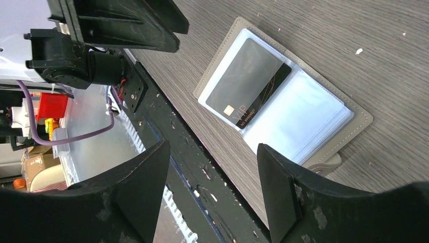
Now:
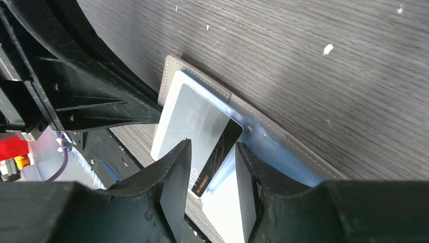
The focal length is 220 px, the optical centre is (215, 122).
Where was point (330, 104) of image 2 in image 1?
[354, 85]
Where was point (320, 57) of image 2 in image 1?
[353, 56]
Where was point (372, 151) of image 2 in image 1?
[376, 115]
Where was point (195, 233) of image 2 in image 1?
[225, 183]
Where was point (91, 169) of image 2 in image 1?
[134, 131]
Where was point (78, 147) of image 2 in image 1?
[129, 111]
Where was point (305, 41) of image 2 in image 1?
[345, 45]
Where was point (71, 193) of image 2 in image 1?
on the gripper
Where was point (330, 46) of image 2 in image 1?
[360, 50]
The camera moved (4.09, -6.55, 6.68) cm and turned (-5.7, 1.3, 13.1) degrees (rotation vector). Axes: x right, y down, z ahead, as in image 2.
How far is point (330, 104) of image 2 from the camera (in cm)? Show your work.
In image 1: (354, 85)
Lens distortion: small
With the camera's turn undone = (354, 85) rotated by (5.7, -1.3, -13.1) degrees = (336, 32)
Parallax in y = 32 - 104 = -72 px
Pixels from centre = 32 - 122 = -90 px
Depth = (focal length × move down - pixels from centre × move ahead) / parallax = (220 × (-6.55) - (-90) × 6.68) / (-72) = (-1441 - (-601.2)) / (-72) = -839.8 / (-72) = 11.7 cm
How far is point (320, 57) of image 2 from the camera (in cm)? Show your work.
In image 1: (353, 56)
Lens distortion: small
With the camera's turn undone = (353, 56) rotated by (5.7, -1.3, -13.1) degrees = (330, 2)
Parallax in y = 2 - 57 = -55 px
Pixels from centre = 2 - 122 = -120 px
Depth = (focal length × move down - pixels from centre × move ahead) / parallax = (220 × (-6.55) - (-120) × 6.68) / (-55) = (-1441 - (-801.6)) / (-55) = -639.4 / (-55) = 11.6 cm
